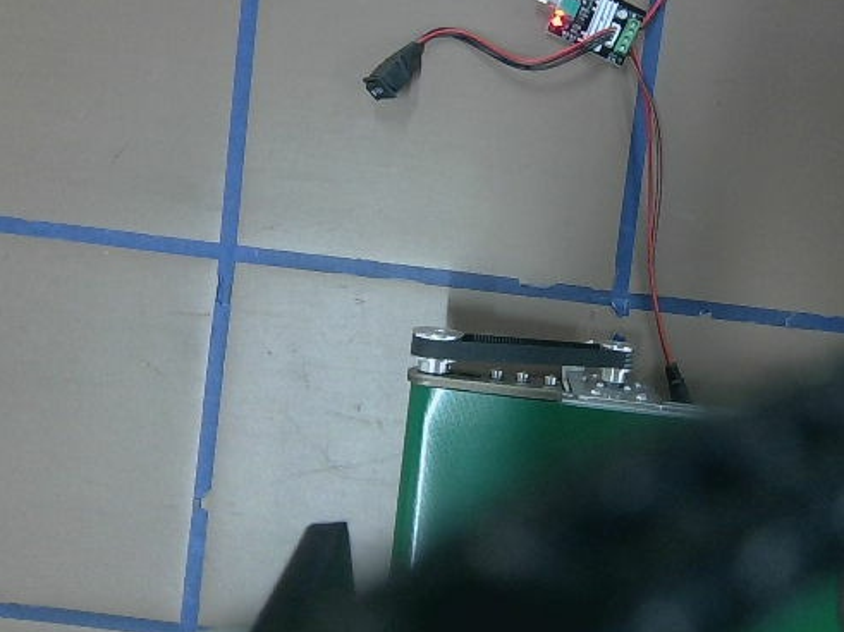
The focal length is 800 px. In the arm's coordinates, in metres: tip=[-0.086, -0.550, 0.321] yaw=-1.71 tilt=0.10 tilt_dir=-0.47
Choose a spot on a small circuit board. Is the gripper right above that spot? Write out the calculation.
Small circuit board: at (583, 11)
Spot straight below the gripper: (587, 536)
Error right in the image: about 0.032 m
Error up in the image: about 0.191 m
Image right, in the arm's axes = (cos(yaw), sin(yaw)) = (cos(-1.71), sin(-1.71)) = (-0.139, -0.990)
Image up, in the arm's axes = (-sin(yaw), cos(yaw)) = (0.990, -0.139)
Move = error right * image right + error up * image up = 0.032 * (-0.139, -0.990) + 0.191 * (0.990, -0.139) = (0.185, -0.058) m
Target = tip + move = (-0.086, -0.550) + (0.185, -0.058) = (0.099, -0.608) m
Distance to move = sqrt(0.185^2 + (-0.058)^2) = 0.194 m
Lined up (within 0.02 m)? 0.194 >= 0.02, so no
